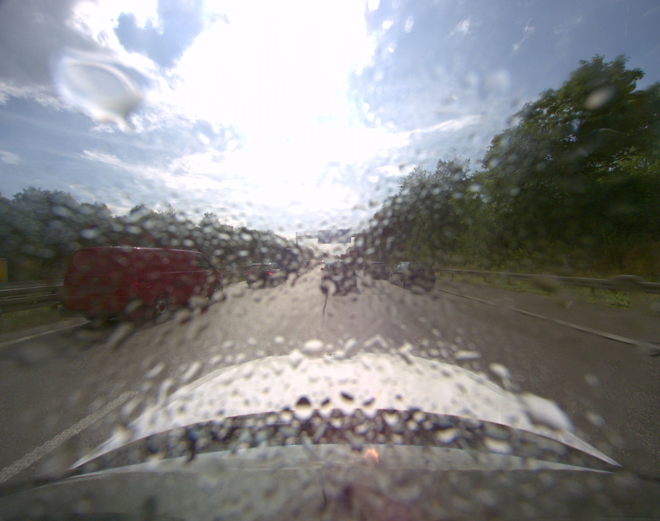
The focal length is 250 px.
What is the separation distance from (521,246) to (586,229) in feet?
11.6

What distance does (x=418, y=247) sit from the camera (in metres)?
41.7

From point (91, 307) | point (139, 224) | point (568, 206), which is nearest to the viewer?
point (91, 307)

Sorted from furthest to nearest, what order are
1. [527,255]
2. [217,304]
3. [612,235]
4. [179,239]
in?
[179,239] → [527,255] → [612,235] → [217,304]

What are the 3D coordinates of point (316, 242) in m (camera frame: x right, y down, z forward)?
(-4.42, -4.02, 59.78)

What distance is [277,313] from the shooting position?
726 cm

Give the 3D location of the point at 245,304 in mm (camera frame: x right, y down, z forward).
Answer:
(-3216, 1602, 8901)

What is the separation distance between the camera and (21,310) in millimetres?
6048

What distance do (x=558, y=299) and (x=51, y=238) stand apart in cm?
7504

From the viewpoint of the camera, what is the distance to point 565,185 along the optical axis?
557 inches

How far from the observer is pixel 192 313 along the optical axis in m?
7.30

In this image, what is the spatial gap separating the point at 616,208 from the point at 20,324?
24.8m

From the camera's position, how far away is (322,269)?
11791 millimetres

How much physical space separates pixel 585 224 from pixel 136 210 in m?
96.5

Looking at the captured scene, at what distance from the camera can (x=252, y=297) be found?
420 inches

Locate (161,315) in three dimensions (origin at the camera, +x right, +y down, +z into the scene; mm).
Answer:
(-4574, 1476, 6517)

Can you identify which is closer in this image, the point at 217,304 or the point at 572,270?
the point at 217,304

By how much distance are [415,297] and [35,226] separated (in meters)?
61.2

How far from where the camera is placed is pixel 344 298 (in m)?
9.94

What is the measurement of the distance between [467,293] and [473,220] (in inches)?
609

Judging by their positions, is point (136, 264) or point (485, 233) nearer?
point (136, 264)

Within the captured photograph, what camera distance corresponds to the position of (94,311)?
18.6 feet
